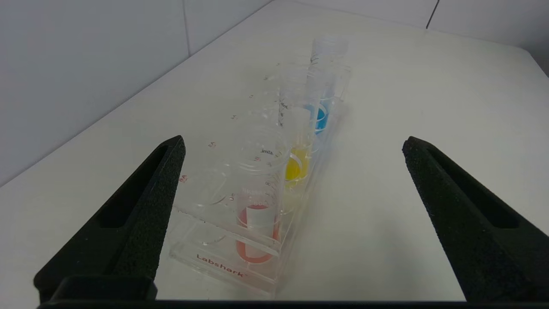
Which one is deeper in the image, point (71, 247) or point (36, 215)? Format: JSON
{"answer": "point (36, 215)"}
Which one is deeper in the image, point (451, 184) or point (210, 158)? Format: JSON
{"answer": "point (210, 158)"}
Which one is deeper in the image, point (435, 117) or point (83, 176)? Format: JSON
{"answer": "point (435, 117)"}
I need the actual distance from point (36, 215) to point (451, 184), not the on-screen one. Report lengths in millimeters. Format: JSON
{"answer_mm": 299}
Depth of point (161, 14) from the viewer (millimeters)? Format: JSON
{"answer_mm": 374}
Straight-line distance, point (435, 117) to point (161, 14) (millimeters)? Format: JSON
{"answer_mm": 407}
